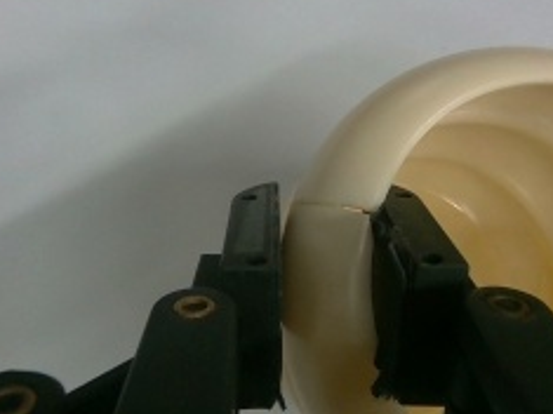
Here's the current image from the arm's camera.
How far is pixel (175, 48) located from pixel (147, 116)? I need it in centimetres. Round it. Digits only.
3
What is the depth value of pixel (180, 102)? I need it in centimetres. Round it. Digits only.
22
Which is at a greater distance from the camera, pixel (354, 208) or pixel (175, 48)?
pixel (175, 48)
